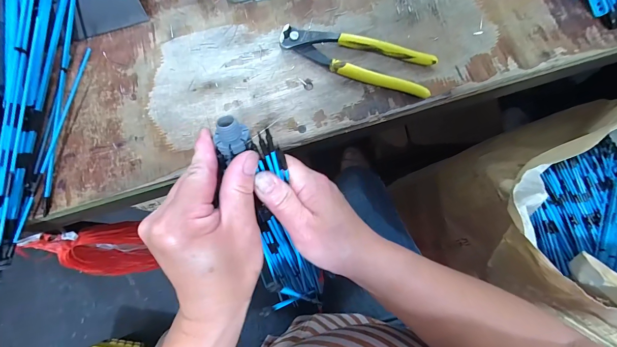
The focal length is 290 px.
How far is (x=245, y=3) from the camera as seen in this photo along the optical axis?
33.2cm

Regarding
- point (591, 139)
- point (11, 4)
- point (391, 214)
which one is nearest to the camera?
point (11, 4)

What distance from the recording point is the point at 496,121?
0.774 metres

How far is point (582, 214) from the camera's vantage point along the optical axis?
1.598 feet

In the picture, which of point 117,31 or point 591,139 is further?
point 117,31

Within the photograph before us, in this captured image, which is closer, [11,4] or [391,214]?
[11,4]

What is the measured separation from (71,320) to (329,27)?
4.237ft

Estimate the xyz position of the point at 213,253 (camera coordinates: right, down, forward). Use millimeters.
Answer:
(-54, 45, 163)

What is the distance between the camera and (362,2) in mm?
331

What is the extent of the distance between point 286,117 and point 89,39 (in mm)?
243

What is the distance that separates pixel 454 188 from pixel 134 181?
46.3cm

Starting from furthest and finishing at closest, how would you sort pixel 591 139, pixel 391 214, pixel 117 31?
pixel 391 214 → pixel 117 31 → pixel 591 139

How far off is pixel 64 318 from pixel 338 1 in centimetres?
133.1

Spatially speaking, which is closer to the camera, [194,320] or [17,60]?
[194,320]

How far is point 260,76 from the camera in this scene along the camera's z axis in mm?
311

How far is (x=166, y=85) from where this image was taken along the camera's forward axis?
0.309 metres

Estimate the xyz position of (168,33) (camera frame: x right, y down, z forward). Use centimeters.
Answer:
(-15.8, -15.8, 32.3)

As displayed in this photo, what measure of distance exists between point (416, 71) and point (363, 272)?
0.221m

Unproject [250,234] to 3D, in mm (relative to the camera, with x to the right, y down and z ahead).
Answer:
(-37, 39, 181)

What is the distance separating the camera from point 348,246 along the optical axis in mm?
206

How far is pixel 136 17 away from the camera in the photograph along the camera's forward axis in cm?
32.3

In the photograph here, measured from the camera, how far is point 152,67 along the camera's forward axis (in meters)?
0.313

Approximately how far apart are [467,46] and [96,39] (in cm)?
41.4
